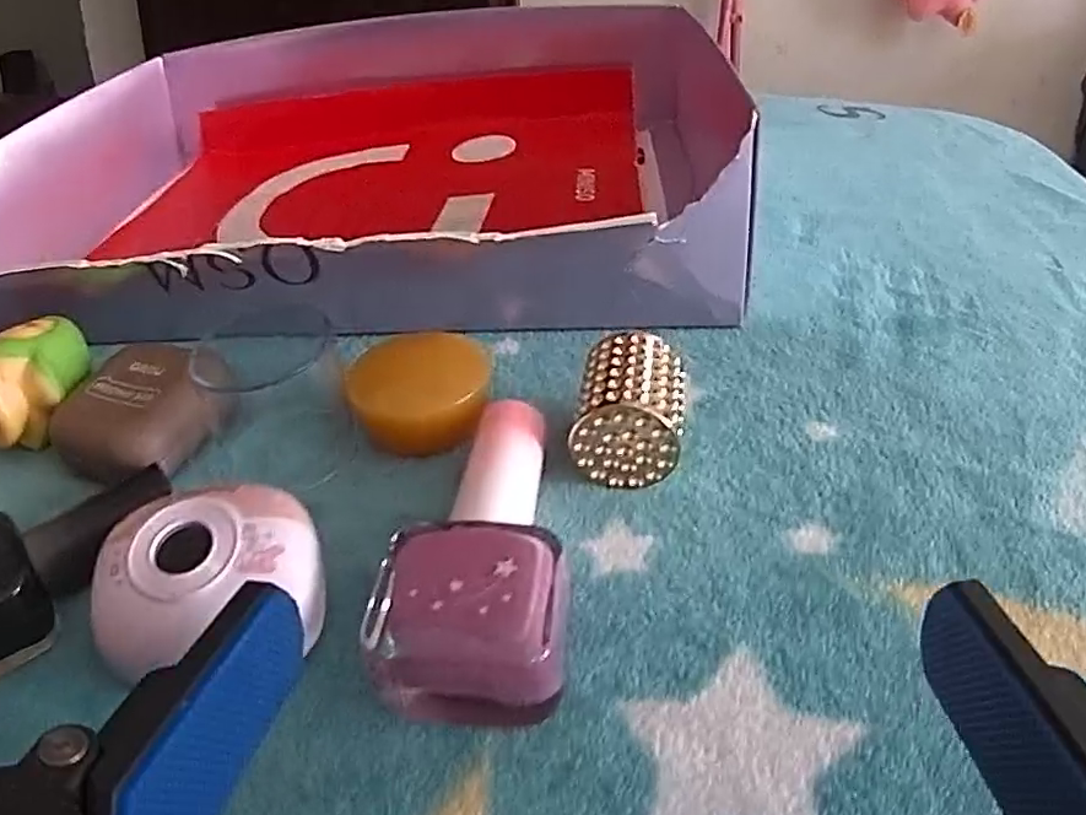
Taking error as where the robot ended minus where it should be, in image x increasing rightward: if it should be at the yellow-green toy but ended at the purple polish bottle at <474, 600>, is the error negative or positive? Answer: Positive.
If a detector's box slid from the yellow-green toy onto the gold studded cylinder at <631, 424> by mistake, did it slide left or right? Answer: Right.
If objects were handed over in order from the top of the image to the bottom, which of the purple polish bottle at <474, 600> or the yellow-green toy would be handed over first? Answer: The yellow-green toy.
